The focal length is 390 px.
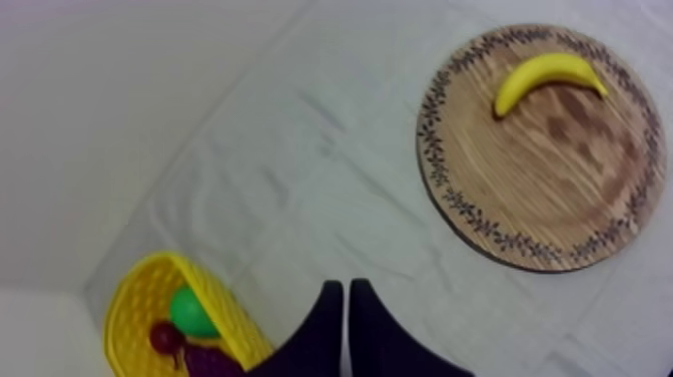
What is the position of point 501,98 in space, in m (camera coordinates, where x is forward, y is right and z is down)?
(0.417, 0.194, -0.110)

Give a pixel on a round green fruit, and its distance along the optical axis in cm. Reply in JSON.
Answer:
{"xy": [191, 312], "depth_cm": 44.7}

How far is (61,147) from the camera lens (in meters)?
0.458

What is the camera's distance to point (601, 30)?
1.275 ft

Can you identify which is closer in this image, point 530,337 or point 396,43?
point 530,337

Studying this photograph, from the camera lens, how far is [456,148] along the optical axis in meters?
0.433

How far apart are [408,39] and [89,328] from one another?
69.9 cm

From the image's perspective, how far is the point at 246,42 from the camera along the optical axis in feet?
1.841

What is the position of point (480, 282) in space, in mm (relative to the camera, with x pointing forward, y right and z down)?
(398, 158, 99)

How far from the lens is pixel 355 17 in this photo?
534 mm

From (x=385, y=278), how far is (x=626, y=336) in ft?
0.978

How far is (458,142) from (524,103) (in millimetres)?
96

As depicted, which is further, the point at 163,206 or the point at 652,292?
the point at 163,206

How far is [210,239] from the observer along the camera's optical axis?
556mm

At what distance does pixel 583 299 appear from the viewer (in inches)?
13.65

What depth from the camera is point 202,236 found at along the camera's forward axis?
0.563 metres

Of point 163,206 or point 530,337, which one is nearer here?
point 530,337

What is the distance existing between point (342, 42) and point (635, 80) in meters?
0.409
